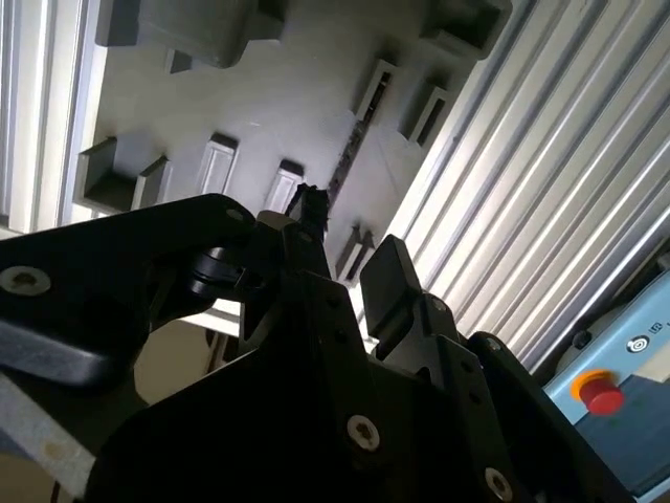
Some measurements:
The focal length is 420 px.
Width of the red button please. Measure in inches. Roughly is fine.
1
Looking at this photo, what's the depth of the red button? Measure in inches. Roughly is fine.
13
